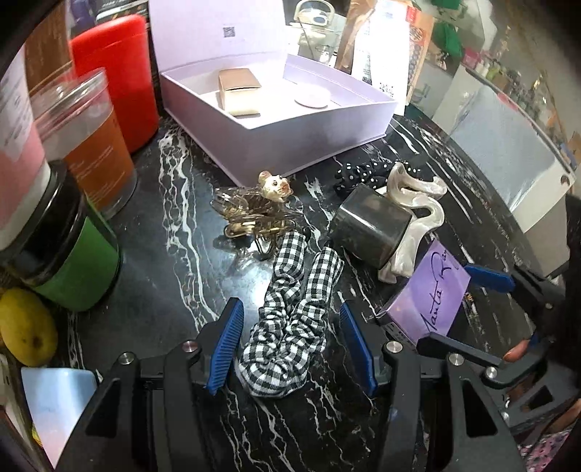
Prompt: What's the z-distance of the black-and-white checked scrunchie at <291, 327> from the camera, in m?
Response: 0.101 metres.

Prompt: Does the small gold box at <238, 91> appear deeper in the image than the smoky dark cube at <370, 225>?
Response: Yes.

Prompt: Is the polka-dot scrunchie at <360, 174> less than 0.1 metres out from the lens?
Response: No.

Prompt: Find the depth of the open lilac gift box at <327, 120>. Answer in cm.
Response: 16.2 centimetres.

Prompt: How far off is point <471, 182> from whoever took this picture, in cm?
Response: 26.0 centimetres.

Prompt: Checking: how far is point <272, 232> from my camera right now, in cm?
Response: 13.6 centimetres.

